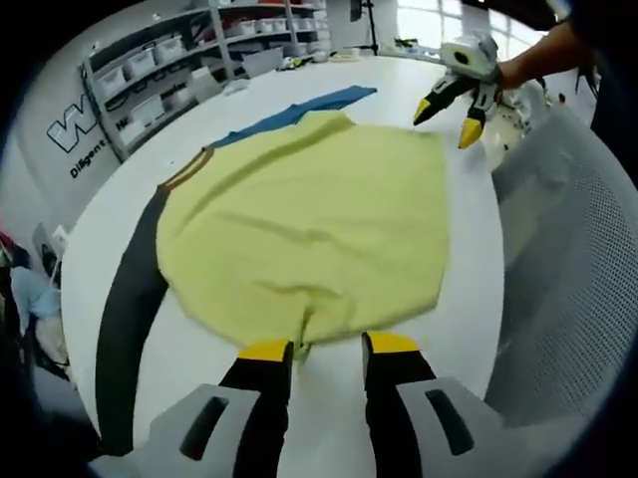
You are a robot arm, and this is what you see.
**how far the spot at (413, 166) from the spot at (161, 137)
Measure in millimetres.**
about 857 millimetres

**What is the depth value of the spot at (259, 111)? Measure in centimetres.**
about 45.1 centimetres

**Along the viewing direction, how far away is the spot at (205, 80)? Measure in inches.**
about 59.5 inches

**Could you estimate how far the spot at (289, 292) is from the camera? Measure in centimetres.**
about 15.5 centimetres

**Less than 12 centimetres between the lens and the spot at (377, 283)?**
nope

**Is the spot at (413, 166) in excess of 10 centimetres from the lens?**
yep

